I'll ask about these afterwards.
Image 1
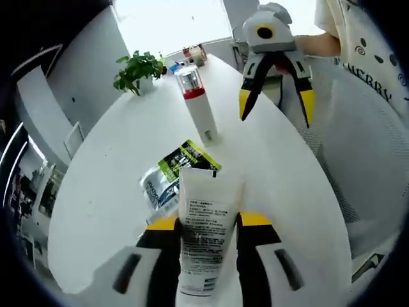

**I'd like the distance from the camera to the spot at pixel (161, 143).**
14 inches.

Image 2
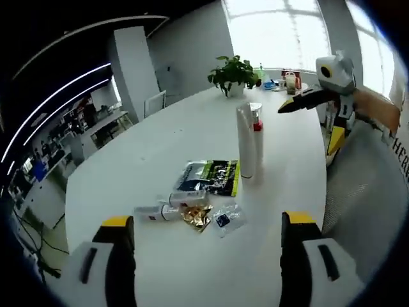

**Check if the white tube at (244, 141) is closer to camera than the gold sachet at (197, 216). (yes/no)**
yes

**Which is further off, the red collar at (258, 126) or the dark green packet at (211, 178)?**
Looks like the dark green packet.

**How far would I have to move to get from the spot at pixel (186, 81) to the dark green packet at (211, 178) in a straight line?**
Straight line: 121 inches.

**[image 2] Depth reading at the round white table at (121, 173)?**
I'd estimate 17 inches.

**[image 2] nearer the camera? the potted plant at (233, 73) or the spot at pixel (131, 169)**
The spot at pixel (131, 169) is nearer.

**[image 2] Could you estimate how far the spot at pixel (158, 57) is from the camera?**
That's 108 inches.

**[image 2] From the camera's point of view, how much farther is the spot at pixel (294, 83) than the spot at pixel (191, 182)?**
It's 17 inches deeper.

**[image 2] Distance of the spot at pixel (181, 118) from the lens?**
The camera is 30 inches from the spot at pixel (181, 118).

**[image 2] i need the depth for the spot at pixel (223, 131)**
Roughly 21 inches.

